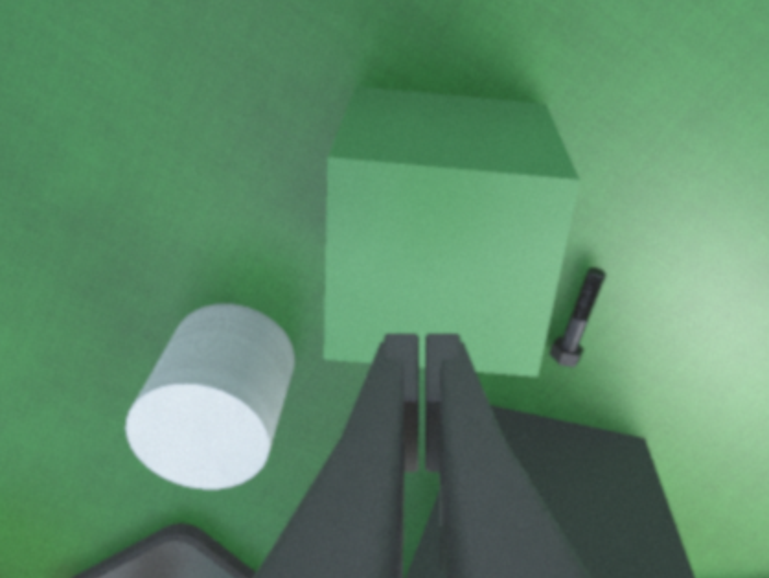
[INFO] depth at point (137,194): 8.0 inches
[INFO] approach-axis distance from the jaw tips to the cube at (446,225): 1.2 inches
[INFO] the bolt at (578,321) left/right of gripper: right
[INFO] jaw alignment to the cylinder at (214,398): left: 2.3 inches and down: 1.8 inches
